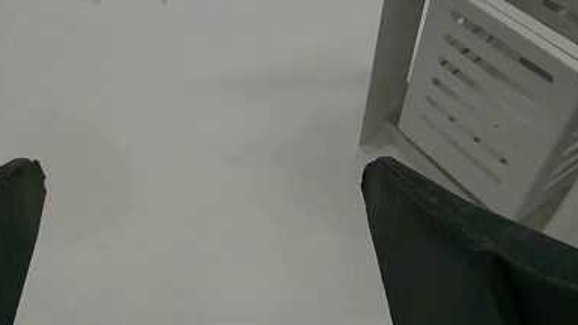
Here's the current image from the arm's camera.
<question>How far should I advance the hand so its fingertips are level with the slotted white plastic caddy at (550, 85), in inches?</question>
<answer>Something like 2.4 inches.</answer>
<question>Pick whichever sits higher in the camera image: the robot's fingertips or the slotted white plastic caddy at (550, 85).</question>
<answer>The slotted white plastic caddy at (550, 85) is higher in the camera image.</answer>
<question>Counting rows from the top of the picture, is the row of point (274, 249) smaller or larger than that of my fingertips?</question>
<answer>The row number is larger for point (274, 249).</answer>
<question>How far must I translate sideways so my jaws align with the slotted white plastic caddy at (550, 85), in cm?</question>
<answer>12.6 centimeters to the right to line up with the slotted white plastic caddy at (550, 85).</answer>
